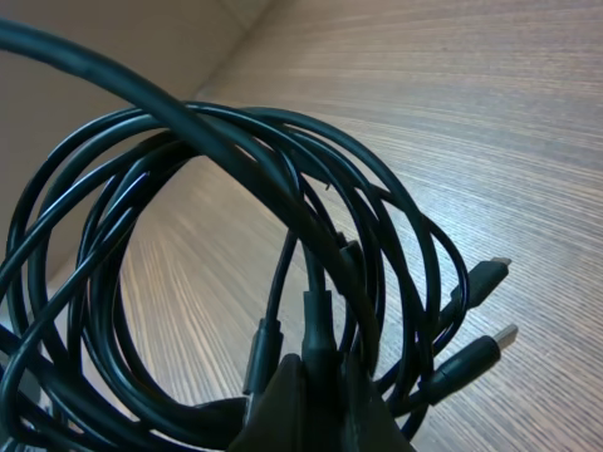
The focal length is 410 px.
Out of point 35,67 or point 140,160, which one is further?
point 35,67

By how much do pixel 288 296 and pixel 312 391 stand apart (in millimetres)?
279

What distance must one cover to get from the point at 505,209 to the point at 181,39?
0.748 meters

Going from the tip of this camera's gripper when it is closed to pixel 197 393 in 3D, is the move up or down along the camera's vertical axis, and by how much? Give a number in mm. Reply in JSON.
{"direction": "down", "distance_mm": 119}

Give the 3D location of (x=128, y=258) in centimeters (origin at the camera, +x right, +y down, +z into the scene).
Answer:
(-26.7, 5.0, 64.9)

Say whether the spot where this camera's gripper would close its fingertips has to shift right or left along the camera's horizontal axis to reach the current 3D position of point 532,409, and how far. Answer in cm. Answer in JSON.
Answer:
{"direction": "right", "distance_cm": 11.3}

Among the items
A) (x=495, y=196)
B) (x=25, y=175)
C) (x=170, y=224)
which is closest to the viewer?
(x=495, y=196)

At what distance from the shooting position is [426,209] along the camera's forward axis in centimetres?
31.2

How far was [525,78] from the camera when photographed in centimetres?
31.0

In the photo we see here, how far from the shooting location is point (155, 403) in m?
0.113

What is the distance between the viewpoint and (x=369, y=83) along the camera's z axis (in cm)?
45.3

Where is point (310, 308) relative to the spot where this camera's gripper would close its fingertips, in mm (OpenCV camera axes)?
(-3, -13, 10)

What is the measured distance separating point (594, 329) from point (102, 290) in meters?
0.226

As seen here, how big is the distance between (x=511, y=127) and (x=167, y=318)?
40.5 cm

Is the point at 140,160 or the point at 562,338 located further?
the point at 562,338

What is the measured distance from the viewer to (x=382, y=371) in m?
0.262

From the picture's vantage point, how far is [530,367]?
210 millimetres

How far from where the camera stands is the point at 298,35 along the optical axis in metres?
0.662

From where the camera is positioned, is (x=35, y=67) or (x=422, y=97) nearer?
(x=422, y=97)

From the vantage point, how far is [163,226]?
2.027ft

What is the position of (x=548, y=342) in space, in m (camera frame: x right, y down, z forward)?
(0.133, 0.063, 0.211)

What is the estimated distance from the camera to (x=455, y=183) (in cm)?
30.5

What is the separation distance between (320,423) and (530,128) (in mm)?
283

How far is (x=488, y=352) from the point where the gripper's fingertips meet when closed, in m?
0.056

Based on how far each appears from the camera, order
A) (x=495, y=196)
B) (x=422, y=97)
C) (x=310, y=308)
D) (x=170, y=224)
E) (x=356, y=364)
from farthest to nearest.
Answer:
(x=170, y=224), (x=422, y=97), (x=495, y=196), (x=310, y=308), (x=356, y=364)

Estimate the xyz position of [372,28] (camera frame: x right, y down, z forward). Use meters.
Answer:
(0.091, -0.253, 0.513)

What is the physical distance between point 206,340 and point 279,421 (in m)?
0.368
